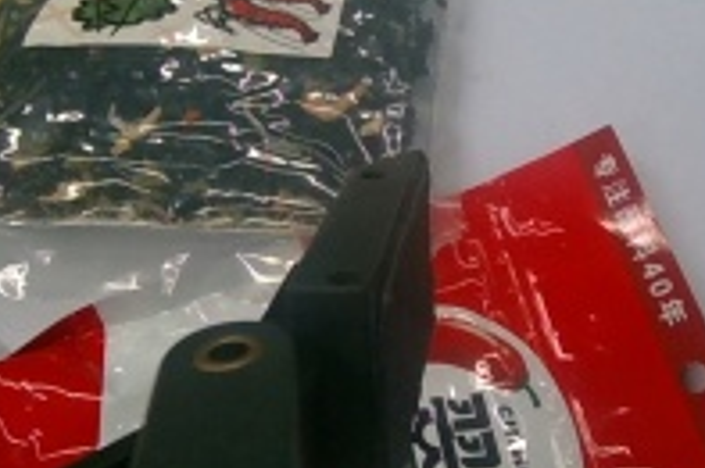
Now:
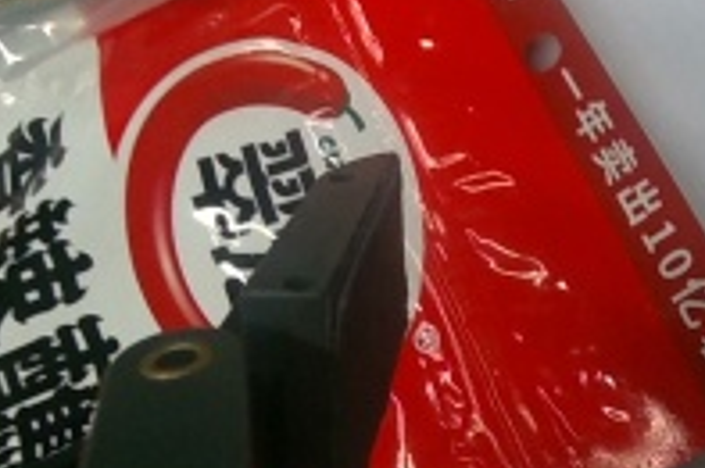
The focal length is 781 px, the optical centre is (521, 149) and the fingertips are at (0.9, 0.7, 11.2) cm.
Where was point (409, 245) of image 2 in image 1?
out of view
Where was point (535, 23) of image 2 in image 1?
[690, 351]
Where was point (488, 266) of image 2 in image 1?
out of view
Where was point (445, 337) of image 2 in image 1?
out of view
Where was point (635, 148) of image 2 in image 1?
out of view
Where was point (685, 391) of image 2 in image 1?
out of view
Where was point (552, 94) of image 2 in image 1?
[700, 414]
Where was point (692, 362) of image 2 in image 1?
out of view
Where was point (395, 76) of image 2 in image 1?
[568, 367]
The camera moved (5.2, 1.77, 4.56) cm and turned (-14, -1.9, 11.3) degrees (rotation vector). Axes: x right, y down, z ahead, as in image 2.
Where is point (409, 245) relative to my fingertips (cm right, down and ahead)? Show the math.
Same point in image 1: out of view, so can't triangulate
Depth by eye ~ 15.4 cm
Right of the camera = (x - centre x) * depth / focal length = (409 - 521) * 15.4 / 781 = -2.2 cm
Down from the camera = (y - centre y) * depth / focal length = (245 - 149) * 15.4 / 781 = 1.9 cm
From the fingertips = (right, down, depth) - fingertips = (-2.2, 1.9, 15.4) - (0.9, 0.7, 11.2) = (-3.1, 1.2, 4.2) cm
Between the fingers? no
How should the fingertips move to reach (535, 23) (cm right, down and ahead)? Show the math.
Same point in image 1: (690, 351)
Lens distortion: small
With the camera's turn undone = (690, 351) rotated by (14, 1.9, -11.3) degrees = (730, 119)
Shift in x = 730 - 535 = 195 px
Pixels from centre = 730 - 521 = 209 px
Depth = (focal length * move right - pixels from centre * move ahead) / shift = (781 * 5.2 - 209 * 4.56) / 195 = (4061.2 - 953.04) / 195 = 3108.16 / 195 = 15.9 cm
Right of the camera = (x - centre x) * depth / focal length = (535 - 521) * 15.9 / 781 = 0.3 cm
Down from the camera = (y - centre y) * depth / focal length = (23 - 149) * 15.9 / 781 = -2.6 cm
From the fingertips = (right, down, depth) - fingertips = (0.3, -2.6, 15.9) - (0.9, 0.7, 11.2) = (-0.6, -3.3, 4.7) cm
Between the fingers? no
